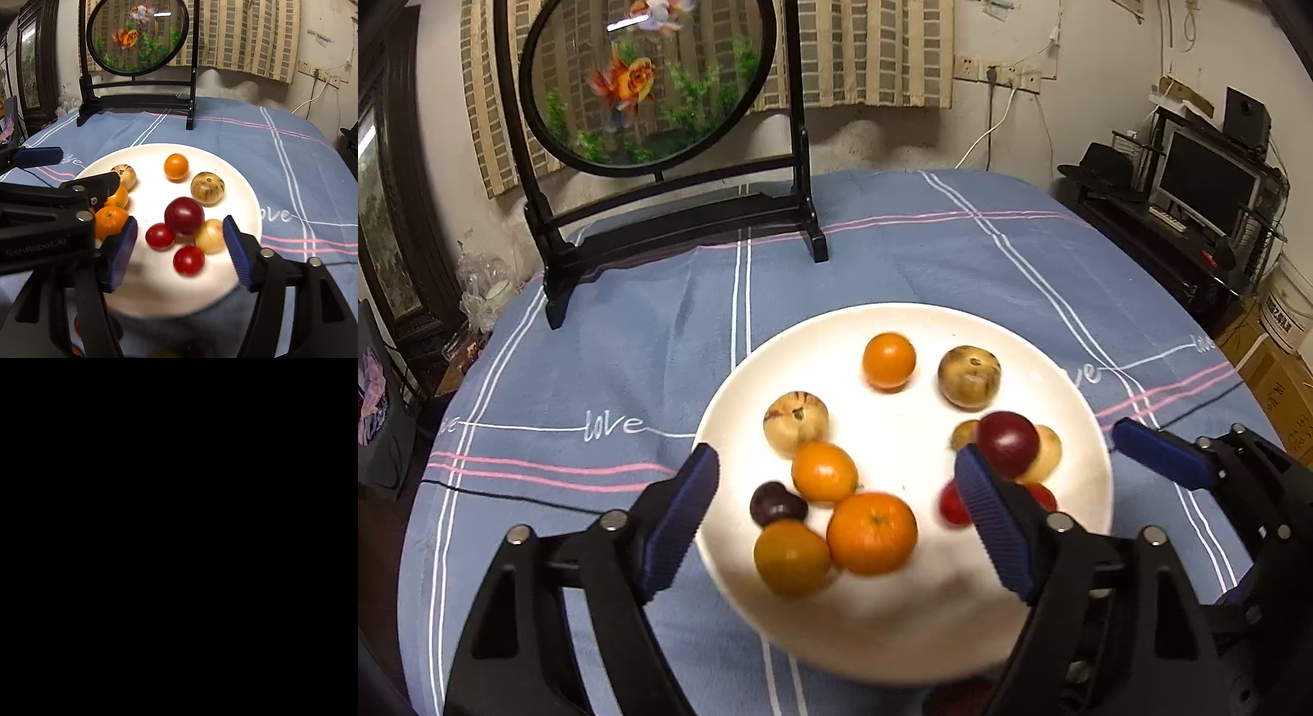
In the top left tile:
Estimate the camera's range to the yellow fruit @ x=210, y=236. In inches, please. 6.4 inches
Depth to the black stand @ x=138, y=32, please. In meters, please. 0.336 meters
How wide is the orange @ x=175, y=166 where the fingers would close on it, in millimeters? 36 millimeters
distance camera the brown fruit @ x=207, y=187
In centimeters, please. 21.4 centimeters
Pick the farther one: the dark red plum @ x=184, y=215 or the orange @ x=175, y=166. the orange
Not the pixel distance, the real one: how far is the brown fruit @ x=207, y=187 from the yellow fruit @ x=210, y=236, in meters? 0.067 meters
